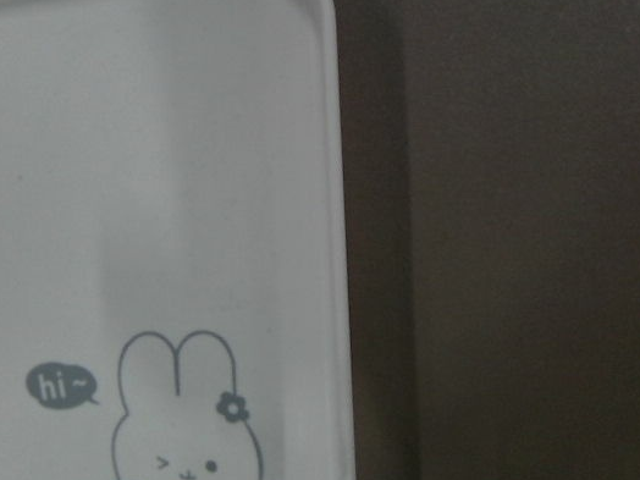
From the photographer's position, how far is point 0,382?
0.197 meters

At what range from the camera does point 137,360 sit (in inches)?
7.23

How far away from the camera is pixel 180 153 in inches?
6.97

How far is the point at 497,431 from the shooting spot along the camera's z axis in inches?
6.40

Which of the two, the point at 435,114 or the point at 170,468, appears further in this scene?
the point at 170,468

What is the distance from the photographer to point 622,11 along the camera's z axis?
14.8 centimetres

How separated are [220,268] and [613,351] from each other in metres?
0.114

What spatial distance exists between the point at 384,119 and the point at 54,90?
0.110 metres

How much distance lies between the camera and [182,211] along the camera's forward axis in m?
0.179

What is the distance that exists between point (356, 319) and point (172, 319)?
59 mm

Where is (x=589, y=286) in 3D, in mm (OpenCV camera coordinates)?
(72, 12, 154)

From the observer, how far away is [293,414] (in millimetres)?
173

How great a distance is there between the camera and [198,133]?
175 mm

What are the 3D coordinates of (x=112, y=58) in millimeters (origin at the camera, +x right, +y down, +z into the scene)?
(-67, -59, 179)

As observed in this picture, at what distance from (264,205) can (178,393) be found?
0.217ft

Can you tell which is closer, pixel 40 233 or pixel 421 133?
pixel 421 133

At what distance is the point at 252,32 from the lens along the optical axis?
0.552 ft

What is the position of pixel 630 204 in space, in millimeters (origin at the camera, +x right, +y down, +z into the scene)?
(82, -9, 150)

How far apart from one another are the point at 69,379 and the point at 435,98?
14.9cm

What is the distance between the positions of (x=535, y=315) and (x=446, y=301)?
24 mm

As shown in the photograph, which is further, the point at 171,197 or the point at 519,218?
the point at 171,197
